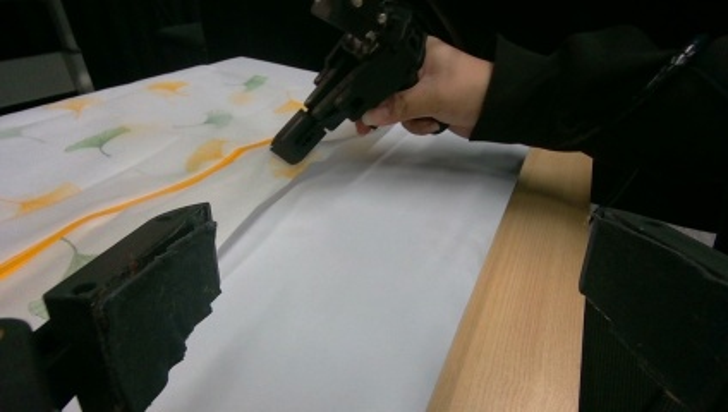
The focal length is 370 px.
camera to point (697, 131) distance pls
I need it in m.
0.252 m.
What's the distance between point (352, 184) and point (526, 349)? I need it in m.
0.177 m.
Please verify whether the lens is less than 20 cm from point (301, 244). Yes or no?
No.
